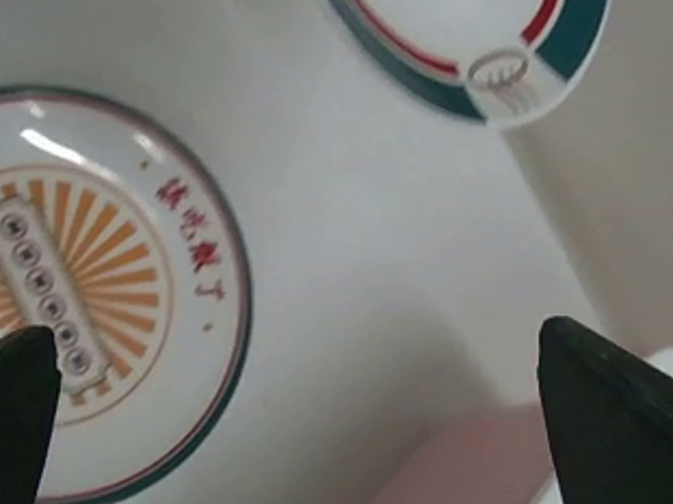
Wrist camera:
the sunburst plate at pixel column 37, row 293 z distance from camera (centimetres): 35.9
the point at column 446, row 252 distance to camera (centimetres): 50.6
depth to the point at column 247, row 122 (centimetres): 43.7
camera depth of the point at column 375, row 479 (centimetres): 44.8
